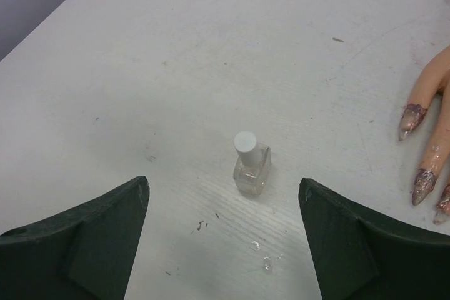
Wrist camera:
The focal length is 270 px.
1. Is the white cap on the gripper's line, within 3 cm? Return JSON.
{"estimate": true}
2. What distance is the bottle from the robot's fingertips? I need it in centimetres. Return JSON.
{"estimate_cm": 5}
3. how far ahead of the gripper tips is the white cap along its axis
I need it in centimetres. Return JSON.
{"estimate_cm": 3}
